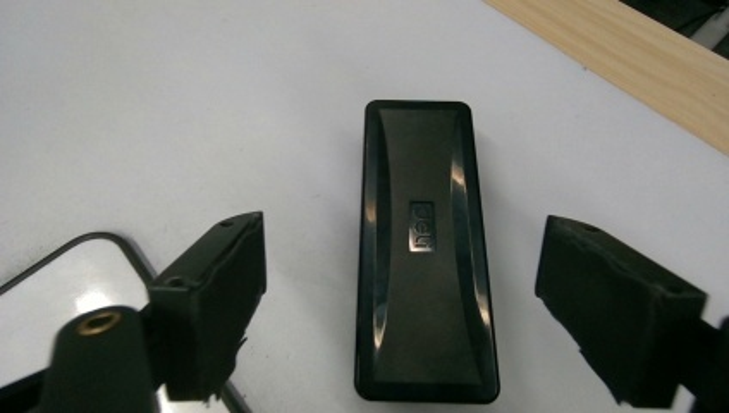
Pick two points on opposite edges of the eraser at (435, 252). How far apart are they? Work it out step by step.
True span ~ 4.8 cm
Edges: (360, 252), (485, 252)
Span in pixels = 485 - 360 = 125 px
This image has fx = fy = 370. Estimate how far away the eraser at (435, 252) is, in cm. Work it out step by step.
Distance = focal length * true span / span in pixels = 370 * 4.8 / 125 = 14.2 cm
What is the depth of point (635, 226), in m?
0.176
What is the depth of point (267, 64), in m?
0.220
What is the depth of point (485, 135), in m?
0.198
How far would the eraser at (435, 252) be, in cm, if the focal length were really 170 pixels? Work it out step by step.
Distance = focal length * true span / span in pixels = 170 * 4.8 / 125 = 6.5 cm
